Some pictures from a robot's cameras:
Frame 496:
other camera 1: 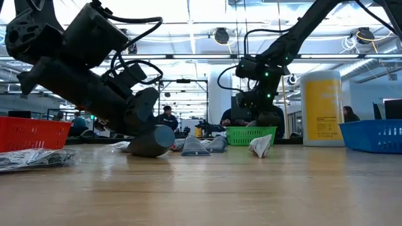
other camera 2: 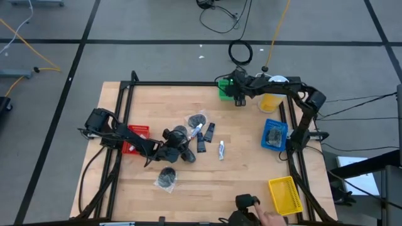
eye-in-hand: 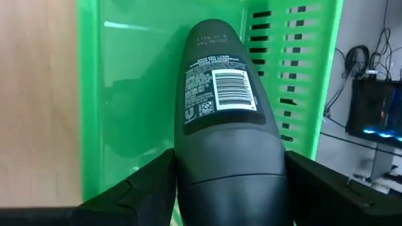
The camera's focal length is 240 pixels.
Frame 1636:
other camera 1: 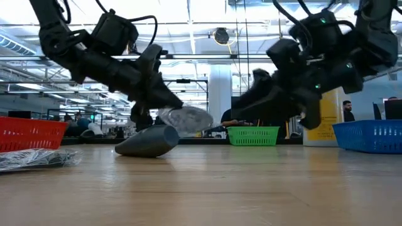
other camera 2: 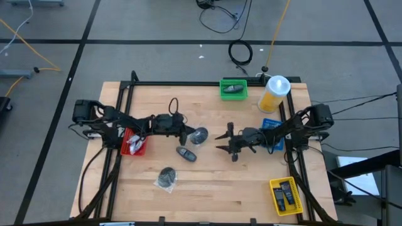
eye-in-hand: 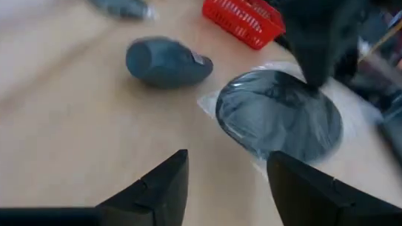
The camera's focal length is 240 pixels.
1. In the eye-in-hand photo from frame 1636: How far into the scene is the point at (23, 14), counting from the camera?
219 millimetres.
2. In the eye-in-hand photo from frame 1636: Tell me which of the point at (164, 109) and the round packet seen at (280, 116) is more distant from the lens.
The point at (164, 109).
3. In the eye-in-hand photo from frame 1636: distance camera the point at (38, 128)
161 millimetres.
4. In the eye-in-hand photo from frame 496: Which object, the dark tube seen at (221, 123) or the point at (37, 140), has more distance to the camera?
The point at (37, 140).
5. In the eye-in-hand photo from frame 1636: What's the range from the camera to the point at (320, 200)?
65 millimetres.
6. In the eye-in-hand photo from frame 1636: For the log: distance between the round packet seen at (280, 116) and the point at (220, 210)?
88 millimetres.
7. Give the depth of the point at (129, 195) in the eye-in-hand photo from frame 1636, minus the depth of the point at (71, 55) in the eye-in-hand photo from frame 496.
-57 millimetres.
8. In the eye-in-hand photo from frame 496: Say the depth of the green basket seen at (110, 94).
136 millimetres.
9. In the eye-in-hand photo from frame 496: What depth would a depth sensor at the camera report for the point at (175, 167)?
96 millimetres.
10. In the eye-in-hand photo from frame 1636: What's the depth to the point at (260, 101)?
179 millimetres.
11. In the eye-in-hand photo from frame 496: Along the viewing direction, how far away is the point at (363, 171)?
2256 millimetres.
